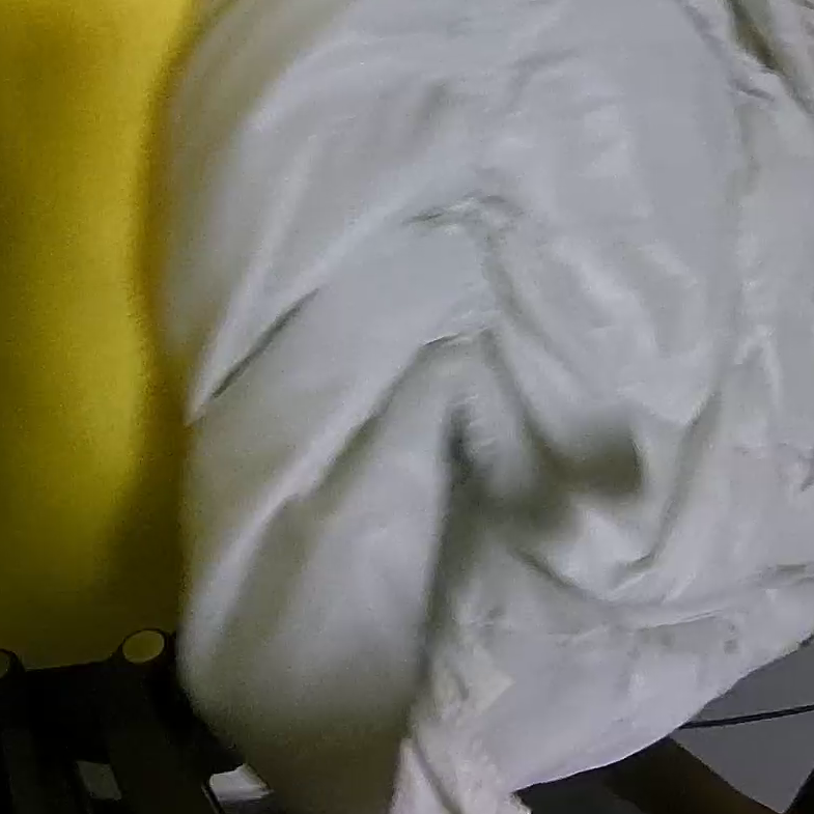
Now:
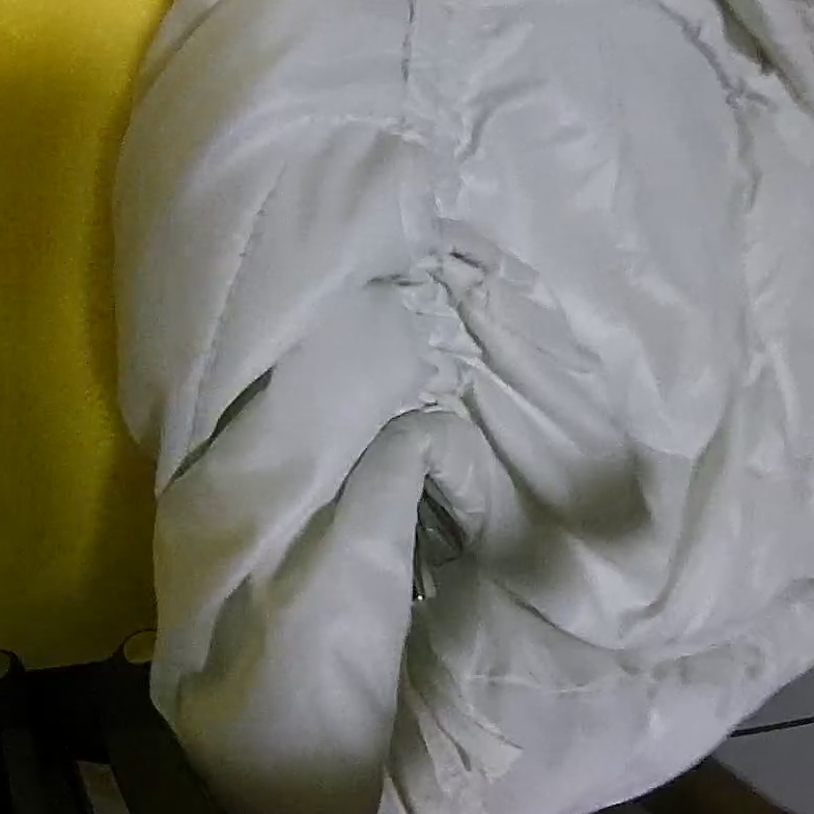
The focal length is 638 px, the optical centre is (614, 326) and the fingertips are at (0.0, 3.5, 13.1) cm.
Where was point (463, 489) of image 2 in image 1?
[478, 423]
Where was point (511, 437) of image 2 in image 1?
[523, 382]
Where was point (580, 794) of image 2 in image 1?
[566, 751]
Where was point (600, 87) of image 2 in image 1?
[622, 66]
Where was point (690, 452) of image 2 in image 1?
[682, 419]
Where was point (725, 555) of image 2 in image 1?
[710, 526]
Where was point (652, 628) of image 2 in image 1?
[641, 585]
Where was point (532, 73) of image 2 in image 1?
[565, 45]
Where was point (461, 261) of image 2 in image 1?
[494, 208]
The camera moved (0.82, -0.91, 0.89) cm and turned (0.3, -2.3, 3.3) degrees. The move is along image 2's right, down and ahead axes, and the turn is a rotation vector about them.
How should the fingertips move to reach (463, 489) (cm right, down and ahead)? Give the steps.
In image 1: (478, 423)
Lens distortion: small
With the camera's turn undone = (478, 423) rotated by (-0.3, 2.3, -3.3) degrees = (510, 433)
Disparity in y = 433 - 489 = -56 px
Pixels from centre = 433 - 326 = 107 px
Depth = (focal length * move down - pixels from centre * move ahead) / disparity = (638 * (-0.91) - 107 * 0.89) / (-56) = (-580.58 - 95.23) / (-56) = -675.81 / (-56) = 12.1 cm
Right of the camera: about -3.0 cm
Down from the camera: about 3.2 cm
Offset = (right, down, depth) - fingertips = (-3.0, 3.2, 12.1) - (0.0, 3.5, 13.1) = (-3.0, -0.3, -1.0) cm
Between the fingers? maybe
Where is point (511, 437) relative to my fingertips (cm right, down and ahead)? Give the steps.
In image 1: (523, 382)
Lens distortion: small
With the camera's turn undone = (523, 382) rotated by (-0.3, 2.3, -3.3) degrees = (552, 389)
Disparity in y = 389 - 437 = -48 px
Pixels from centre = 389 - 326 = 63 px
Depth = (focal length * move down - pixels from centre * move ahead) / disparity = (638 * (-0.91) - 63 * 0.89) / (-48) = (-580.58 - 56.07) / (-48) = -636.65 / (-48) = 13.3 cm
Right of the camera = (x - centre x) * depth / focal length = (511 - 614) * 13.3 / 638 = -2.1 cm
Down from the camera = (y - centre y) * depth / focal length = (437 - 326) * 13.3 / 638 = 2.3 cm
Offset = (right, down, depth) - fingertips = (-2.1, 2.3, 13.3) - (0.0, 3.5, 13.1) = (-2.1, -1.2, 0.2) cm
Between the fingers? maybe
